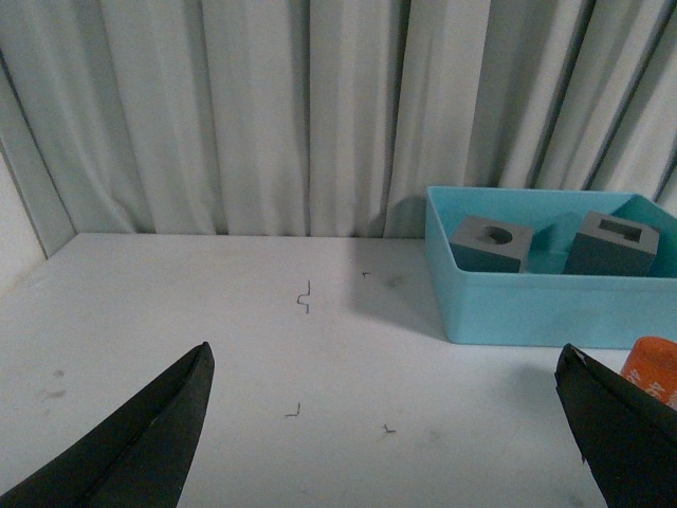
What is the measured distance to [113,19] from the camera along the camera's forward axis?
500 mm

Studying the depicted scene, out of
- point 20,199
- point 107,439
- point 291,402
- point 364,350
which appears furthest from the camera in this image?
point 20,199

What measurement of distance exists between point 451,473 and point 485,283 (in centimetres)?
18.1

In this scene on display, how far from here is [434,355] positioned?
46.9 cm

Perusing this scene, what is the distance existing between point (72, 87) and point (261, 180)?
27.2cm

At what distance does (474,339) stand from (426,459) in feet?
0.528

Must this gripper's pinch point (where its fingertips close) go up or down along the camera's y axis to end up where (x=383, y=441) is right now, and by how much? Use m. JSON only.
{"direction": "down", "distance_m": 0.140}

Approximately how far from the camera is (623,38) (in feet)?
1.681

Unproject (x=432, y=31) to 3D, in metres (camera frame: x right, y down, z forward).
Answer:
(0.112, -0.273, 0.498)

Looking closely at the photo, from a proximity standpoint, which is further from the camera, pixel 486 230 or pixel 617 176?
pixel 617 176

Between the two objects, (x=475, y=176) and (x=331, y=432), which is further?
(x=475, y=176)

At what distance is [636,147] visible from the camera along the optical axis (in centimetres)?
59.5

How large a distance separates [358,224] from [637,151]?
418 millimetres

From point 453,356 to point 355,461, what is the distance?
17.0cm

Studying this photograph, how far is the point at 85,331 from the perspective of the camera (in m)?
0.496

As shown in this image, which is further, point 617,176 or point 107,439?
point 617,176

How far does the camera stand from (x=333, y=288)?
57.3cm

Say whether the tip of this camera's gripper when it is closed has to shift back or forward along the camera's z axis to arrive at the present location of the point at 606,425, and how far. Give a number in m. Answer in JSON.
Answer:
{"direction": "back", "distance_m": 0.018}

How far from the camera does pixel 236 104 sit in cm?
55.9

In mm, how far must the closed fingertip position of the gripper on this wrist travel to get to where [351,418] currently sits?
321

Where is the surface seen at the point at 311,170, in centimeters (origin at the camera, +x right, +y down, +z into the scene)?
(-3.9, -13.2, 62.0)

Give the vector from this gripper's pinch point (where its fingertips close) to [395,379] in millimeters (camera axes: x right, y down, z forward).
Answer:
(50, 102, 336)

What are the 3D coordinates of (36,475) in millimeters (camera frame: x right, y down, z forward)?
(-45, 32, 62)

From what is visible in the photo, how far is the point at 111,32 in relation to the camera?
1.666ft

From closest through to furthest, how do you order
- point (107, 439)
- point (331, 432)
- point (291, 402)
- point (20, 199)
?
point (107, 439) < point (331, 432) < point (291, 402) < point (20, 199)

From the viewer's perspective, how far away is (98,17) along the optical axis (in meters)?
0.518

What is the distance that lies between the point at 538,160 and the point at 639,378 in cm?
37.1
